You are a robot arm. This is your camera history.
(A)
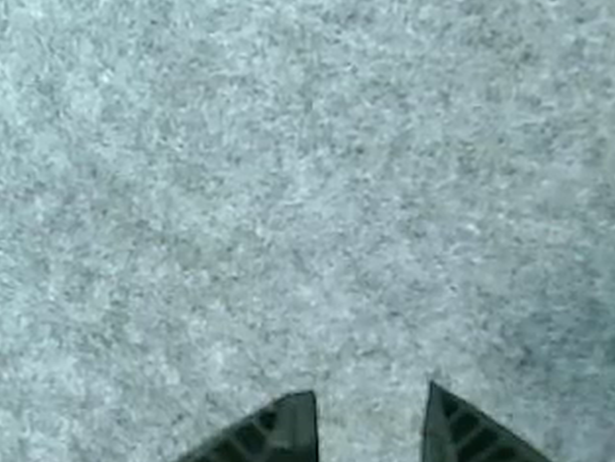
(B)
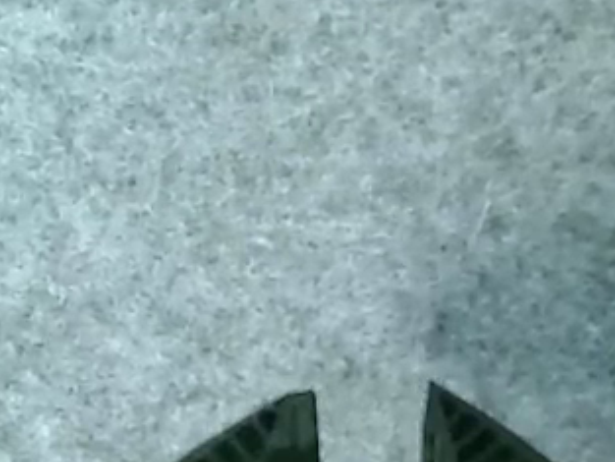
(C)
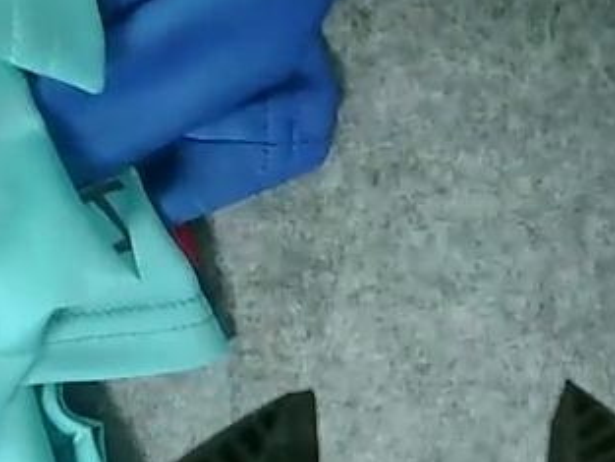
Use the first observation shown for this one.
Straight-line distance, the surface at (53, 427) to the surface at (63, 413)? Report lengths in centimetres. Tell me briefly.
About 0.4 cm apart.
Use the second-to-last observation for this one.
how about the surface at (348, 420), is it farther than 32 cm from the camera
no
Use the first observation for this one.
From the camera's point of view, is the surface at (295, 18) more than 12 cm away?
yes
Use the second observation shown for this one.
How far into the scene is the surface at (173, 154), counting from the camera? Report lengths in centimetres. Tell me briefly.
It's roughly 15.3 cm from the lens.
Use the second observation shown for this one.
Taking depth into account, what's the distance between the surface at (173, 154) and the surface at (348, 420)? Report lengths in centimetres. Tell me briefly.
The distance is about 5.4 cm.
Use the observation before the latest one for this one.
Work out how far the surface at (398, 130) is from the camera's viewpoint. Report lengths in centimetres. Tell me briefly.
Roughly 13.9 cm.
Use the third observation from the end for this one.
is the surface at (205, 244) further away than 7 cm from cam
yes
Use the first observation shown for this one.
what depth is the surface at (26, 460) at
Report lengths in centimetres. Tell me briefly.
It's 20.3 cm away.
